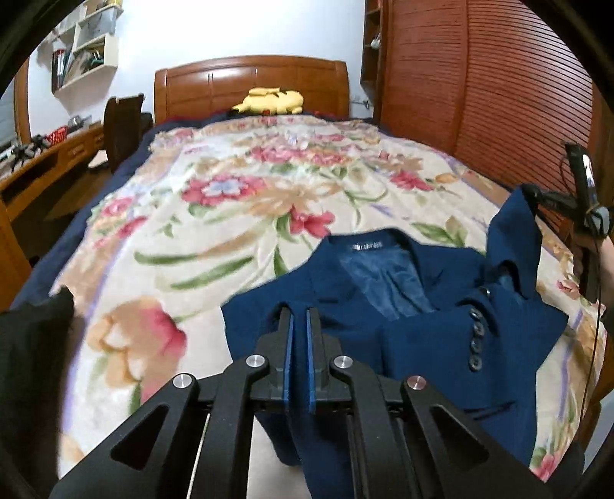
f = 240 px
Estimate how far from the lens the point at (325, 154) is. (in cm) 75.3 centimetres
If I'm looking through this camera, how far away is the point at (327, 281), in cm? 28.1 centimetres
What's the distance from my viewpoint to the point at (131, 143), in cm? 91.1 centimetres
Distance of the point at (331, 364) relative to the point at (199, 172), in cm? 66.3 centimetres
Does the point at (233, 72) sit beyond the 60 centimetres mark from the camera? yes
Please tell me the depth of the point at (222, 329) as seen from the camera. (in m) 0.245 metres
